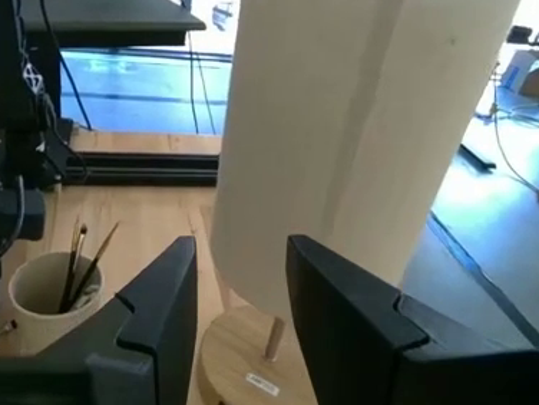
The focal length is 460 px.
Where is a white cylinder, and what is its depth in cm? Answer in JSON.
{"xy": [379, 6], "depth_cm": 21.0}
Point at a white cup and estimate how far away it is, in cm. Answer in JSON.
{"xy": [39, 279], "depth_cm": 44.1}
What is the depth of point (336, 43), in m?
0.226
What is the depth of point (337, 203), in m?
0.270
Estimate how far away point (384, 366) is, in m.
0.060
